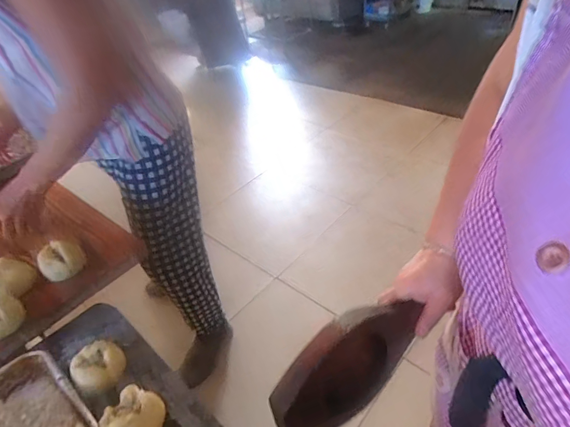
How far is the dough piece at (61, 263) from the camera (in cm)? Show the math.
Endpoints: (36, 261), (86, 261)
Physical size: about 9.3 cm
Apparent size = 86 - 36 = 50 px
Focal length: about 380 px
Depth = focal length * physical size / apparent size = 380 * 9.3 / 50 = 70.7 cm
